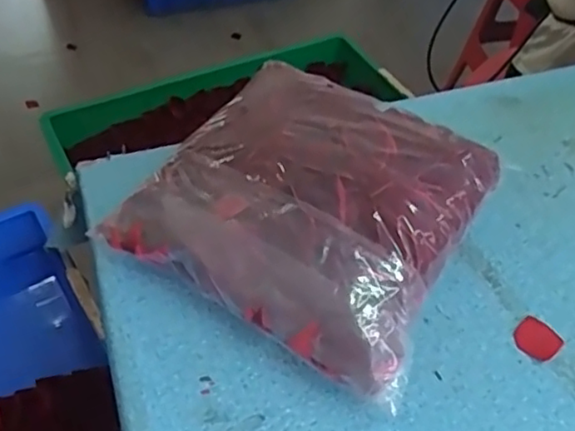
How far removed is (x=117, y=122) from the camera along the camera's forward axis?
1.001 m

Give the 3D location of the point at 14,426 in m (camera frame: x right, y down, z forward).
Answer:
(-0.277, 0.214, 0.624)

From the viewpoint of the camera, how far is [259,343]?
1.610 feet

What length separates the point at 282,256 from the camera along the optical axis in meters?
0.465

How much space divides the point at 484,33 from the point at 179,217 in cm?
147.0

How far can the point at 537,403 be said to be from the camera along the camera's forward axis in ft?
1.539

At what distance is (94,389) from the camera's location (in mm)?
645

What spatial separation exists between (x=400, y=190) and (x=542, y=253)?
0.168m

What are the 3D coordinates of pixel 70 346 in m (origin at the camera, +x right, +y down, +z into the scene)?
(-0.294, 0.178, 0.835)

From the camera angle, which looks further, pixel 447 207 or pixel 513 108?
pixel 513 108

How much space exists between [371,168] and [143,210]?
0.617 ft

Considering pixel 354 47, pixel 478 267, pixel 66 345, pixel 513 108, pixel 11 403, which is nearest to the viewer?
pixel 478 267

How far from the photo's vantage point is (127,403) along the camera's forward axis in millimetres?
448

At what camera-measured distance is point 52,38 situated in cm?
201.8

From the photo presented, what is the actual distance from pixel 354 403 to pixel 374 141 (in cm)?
20.9

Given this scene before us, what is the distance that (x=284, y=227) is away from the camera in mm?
471

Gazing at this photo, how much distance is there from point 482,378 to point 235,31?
1811 mm

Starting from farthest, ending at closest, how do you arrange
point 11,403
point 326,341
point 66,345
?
point 66,345, point 11,403, point 326,341

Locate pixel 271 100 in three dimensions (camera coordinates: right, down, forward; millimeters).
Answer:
(-14, -102, 553)

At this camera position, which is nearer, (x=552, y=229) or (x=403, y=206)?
(x=403, y=206)

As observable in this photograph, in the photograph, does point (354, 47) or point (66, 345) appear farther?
point (354, 47)

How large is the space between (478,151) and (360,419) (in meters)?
0.245

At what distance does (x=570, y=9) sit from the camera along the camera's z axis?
870mm
